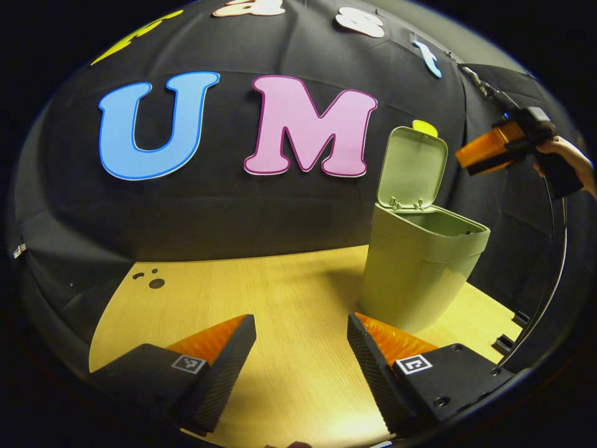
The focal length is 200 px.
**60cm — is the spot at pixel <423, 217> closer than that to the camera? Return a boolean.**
True

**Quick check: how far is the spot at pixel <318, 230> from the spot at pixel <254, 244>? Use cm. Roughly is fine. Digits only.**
20

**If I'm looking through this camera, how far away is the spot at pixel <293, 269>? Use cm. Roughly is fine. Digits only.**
57

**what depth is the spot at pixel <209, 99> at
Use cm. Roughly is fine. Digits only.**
33

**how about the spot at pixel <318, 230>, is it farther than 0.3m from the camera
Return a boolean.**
True

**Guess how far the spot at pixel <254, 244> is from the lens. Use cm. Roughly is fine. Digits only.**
57

